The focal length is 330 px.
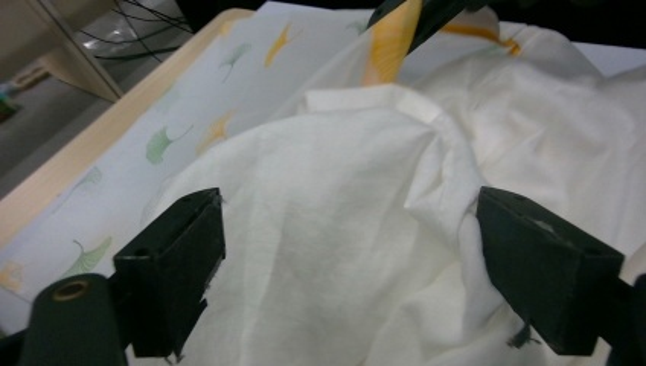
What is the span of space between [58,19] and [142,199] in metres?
1.529

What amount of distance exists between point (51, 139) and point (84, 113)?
7.49 inches

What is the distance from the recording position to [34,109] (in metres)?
1.714

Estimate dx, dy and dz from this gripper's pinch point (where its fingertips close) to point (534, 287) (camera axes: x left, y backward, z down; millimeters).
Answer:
(-35, 44, 15)

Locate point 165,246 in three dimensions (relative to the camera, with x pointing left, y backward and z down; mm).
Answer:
(32, -66, 13)

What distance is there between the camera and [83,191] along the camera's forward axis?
1.142 feet

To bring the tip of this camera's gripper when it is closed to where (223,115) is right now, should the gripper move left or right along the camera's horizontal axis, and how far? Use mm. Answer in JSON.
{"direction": "left", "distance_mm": 126}

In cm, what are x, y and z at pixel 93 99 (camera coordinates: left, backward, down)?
(118.3, -169.1, -43.0)

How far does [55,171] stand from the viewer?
1.280ft

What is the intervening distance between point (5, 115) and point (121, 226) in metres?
2.063

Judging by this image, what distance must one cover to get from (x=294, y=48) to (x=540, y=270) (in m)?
0.436

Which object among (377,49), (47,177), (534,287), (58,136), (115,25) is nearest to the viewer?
(534,287)

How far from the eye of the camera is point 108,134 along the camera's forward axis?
418 millimetres

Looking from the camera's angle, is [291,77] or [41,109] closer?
[291,77]

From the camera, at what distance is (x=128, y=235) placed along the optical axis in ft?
1.004

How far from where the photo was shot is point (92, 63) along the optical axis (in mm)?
1452

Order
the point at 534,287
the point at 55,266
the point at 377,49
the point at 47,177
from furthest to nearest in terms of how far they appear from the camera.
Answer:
the point at 47,177
the point at 55,266
the point at 377,49
the point at 534,287

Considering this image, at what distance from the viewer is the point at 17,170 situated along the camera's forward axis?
1.454 m

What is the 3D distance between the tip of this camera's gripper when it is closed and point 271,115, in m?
0.282

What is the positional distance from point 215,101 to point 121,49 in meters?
1.710

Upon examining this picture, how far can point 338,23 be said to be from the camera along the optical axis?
466 mm

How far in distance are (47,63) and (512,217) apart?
91.87 inches

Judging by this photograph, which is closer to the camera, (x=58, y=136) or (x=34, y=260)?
(x=34, y=260)

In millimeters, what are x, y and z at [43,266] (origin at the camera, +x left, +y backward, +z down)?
(256, -300, 76)

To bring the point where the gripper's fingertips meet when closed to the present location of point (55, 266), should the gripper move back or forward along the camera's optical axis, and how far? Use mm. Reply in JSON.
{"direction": "forward", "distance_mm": 184}

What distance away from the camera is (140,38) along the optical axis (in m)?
1.744

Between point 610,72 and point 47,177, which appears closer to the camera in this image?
point 610,72
